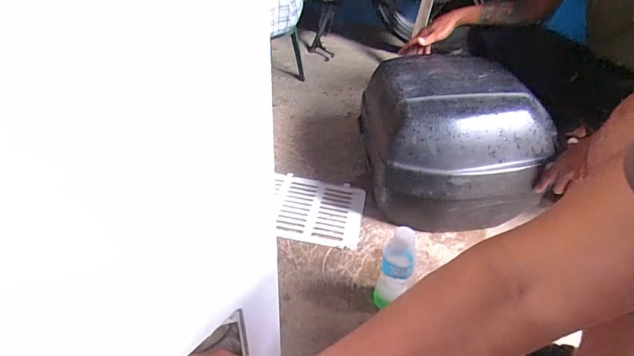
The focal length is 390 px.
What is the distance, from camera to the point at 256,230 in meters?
0.837

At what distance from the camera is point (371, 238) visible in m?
0.852

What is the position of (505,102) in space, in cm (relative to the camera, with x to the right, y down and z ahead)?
(35.7, -14.3, 73.2)

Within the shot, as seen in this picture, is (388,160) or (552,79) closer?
(388,160)

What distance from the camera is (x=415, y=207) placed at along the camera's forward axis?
77.4 centimetres

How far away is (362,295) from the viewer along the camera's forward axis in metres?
0.731

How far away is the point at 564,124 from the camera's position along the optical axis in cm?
104.5

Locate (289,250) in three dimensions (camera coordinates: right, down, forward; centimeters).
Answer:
(-5.8, 15.3, 81.2)

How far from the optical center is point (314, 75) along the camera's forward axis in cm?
146.7

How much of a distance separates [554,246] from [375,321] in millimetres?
170

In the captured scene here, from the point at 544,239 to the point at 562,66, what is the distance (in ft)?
2.799

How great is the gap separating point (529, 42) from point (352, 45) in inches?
36.38

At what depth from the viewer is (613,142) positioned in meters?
0.382

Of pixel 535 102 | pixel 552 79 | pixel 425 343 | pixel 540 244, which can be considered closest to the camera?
pixel 540 244

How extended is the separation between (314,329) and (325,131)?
667 millimetres

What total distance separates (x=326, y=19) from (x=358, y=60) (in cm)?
23.0

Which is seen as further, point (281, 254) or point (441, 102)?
point (281, 254)

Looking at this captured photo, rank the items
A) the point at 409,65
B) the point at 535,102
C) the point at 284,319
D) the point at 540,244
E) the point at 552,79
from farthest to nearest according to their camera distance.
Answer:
the point at 552,79 > the point at 409,65 > the point at 535,102 > the point at 284,319 > the point at 540,244

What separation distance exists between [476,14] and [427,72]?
257 millimetres

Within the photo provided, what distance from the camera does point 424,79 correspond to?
2.598ft

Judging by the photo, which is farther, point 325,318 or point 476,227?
point 476,227

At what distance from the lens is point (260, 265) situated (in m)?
0.779

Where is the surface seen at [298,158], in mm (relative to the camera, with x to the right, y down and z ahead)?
(-51, -54, 1071)
